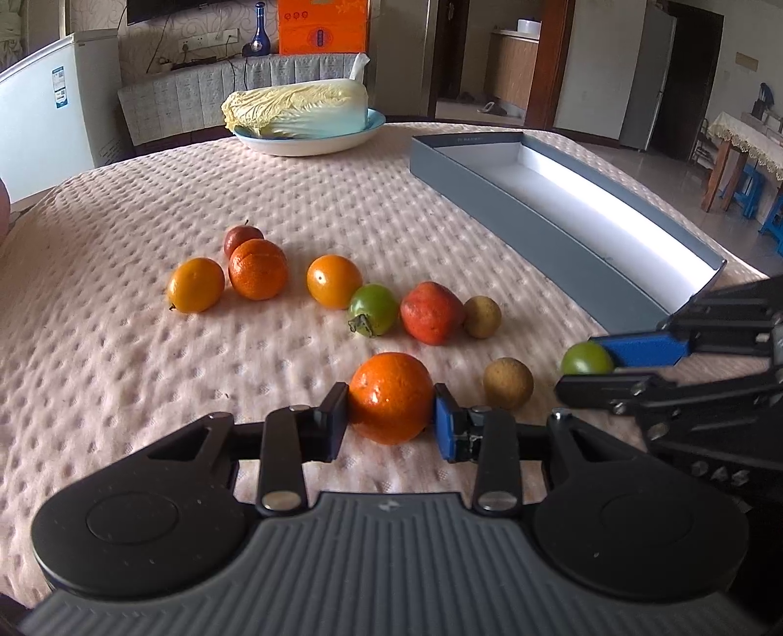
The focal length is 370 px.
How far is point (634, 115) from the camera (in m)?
2.376
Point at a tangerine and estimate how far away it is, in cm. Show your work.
Location: (390, 392)
Opposite edges: (391, 352), (391, 444)
Size in pixels = 444 - 352 = 92 px
Actual size: about 3.6 cm
Depth = focal length * actual size / size in pixels = 370 * 3.6 / 92 = 14.5 cm
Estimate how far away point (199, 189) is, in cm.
34.0
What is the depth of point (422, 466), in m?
0.148
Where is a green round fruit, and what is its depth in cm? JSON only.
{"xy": [586, 358], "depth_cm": 16.2}
